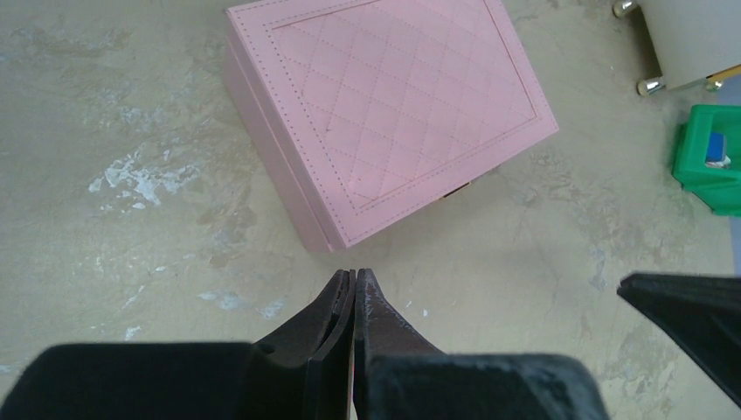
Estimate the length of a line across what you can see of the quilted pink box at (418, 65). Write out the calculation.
Actual span ~ 24.6 cm
Edges: (254, 144), (510, 22)
Span in pixels = sqrt((510 - 254)**2 + (144 - 22)**2) = 284 px
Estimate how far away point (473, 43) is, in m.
0.31
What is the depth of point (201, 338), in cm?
30.6
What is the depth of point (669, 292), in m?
0.18
